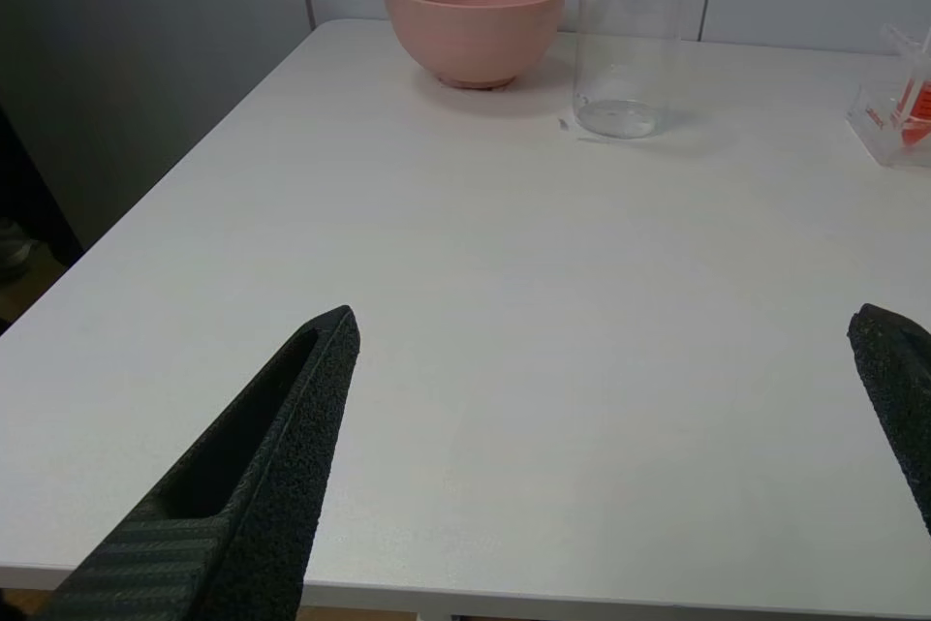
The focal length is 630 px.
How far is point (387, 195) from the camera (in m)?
0.396
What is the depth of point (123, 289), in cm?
32.2
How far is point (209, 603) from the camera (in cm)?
6.6
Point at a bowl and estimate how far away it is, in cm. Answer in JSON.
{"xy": [476, 40], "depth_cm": 46.5}
